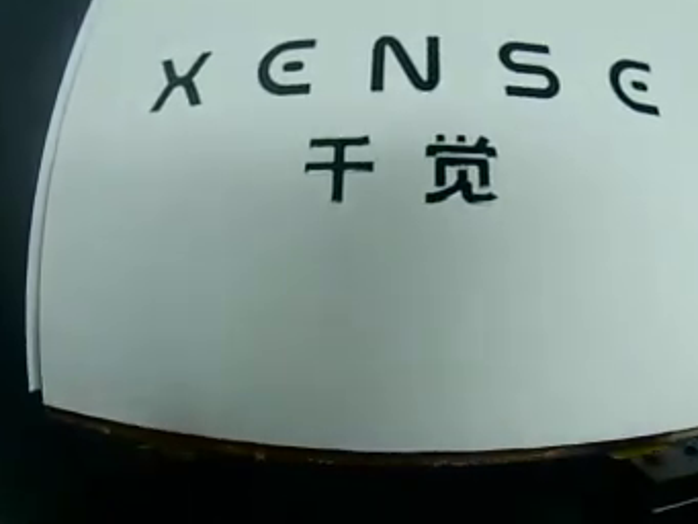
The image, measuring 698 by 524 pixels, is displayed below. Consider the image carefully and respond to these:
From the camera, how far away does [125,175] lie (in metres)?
0.10

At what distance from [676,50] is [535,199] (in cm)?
6.2

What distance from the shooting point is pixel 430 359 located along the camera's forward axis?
0.08 meters

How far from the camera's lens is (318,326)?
0.272 ft

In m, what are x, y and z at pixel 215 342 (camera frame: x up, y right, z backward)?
(-0.017, -0.028, -0.086)

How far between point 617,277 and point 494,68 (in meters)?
0.05

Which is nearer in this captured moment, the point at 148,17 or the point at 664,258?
the point at 664,258

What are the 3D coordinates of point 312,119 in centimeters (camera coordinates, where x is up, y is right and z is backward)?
(3.0, -0.8, -8.7)

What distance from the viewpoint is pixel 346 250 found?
0.08 metres

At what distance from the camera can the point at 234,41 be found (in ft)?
0.31

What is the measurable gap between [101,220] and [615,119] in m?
0.12

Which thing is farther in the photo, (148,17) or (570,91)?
(148,17)

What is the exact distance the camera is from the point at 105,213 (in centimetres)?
9.5

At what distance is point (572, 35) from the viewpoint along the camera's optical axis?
0.266 ft

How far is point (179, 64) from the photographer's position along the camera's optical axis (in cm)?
9.6

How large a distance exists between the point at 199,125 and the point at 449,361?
74mm

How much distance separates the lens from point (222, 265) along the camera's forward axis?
0.09m

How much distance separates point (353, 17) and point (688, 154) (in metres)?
0.09

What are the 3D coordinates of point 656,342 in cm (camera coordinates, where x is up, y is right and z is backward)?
(-1.6, 6.2, -7.1)

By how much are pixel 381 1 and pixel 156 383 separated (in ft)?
0.34
